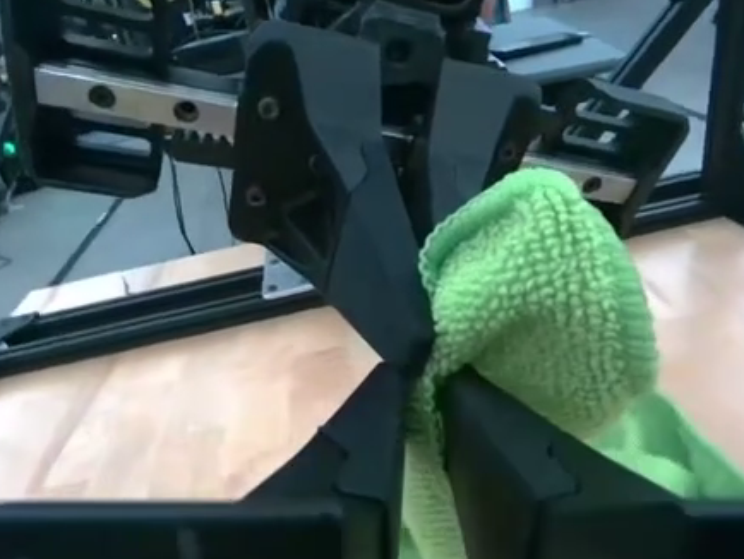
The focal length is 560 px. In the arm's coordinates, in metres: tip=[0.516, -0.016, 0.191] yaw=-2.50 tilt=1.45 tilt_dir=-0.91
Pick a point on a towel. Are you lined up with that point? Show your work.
Towel: at (540, 306)
Going straight down, the gripper lands at: (424, 390)
Error right in the picture ≈ 0.021 m
Error up in the picture ≈ -0.012 m (measured in the arm's xy plane; from this camera angle, the point appears above the landing spot)
Picture right, in the arm's axes = (cos(yaw), sin(yaw)) = (cos(-2.50), sin(-2.50)) = (-0.801, -0.598)
Picture up, in the arm's axes = (-sin(yaw), cos(yaw)) = (0.598, -0.801)
Move = error right × picture right + error up × picture up = 0.021 × (-0.801, -0.598) + (-0.012) × (0.598, -0.801) = (-0.024, -0.003) m
Target = tip + move = (0.516, -0.016) + (-0.024, -0.003) = (0.492, -0.019) m
Length of the move = √((-0.024)² + (-0.003)²) = 0.024 m
Lined up (within 0.02 m)? 0.024 ≥ 0.02, so no
